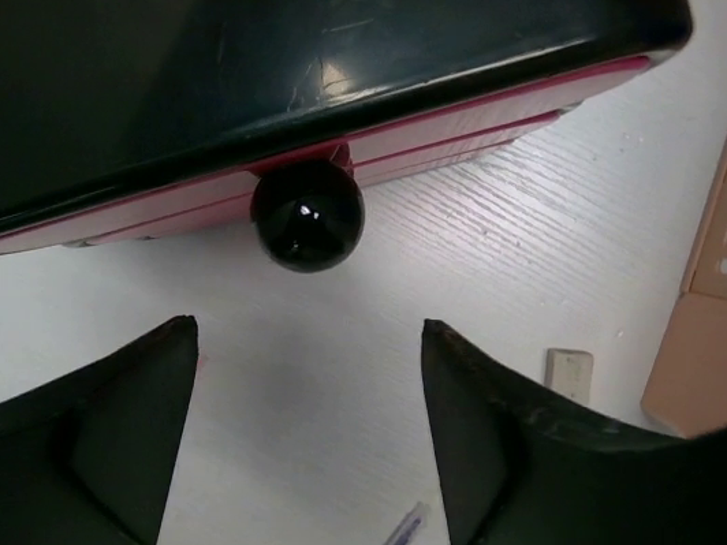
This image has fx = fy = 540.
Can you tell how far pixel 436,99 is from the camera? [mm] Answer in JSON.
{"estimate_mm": 115}
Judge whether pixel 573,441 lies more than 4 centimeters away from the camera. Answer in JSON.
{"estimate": true}
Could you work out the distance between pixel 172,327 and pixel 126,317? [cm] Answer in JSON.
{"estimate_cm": 19.0}
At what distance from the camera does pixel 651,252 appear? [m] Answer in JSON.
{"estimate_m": 0.295}
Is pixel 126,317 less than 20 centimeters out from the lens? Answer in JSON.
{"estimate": false}
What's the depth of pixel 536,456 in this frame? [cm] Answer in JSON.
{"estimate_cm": 6.7}
